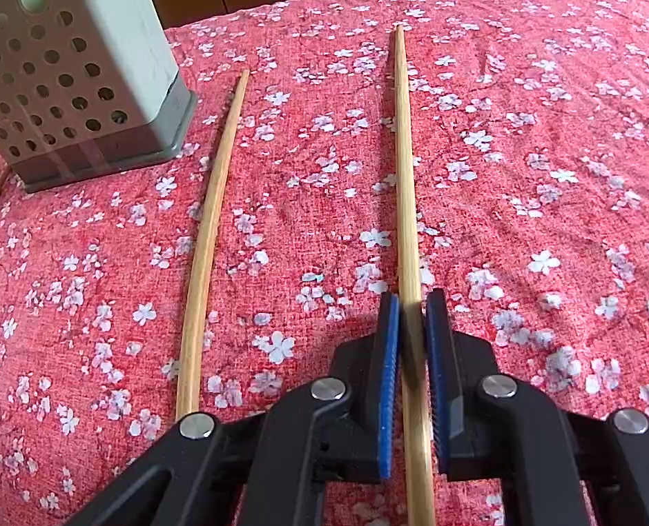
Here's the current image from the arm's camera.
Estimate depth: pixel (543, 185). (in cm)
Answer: 14.1 centimetres.
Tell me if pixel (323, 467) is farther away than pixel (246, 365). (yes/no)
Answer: No.
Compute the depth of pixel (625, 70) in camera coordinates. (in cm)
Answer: 16.7 centimetres.
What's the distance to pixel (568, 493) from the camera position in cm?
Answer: 4.8 centimetres.
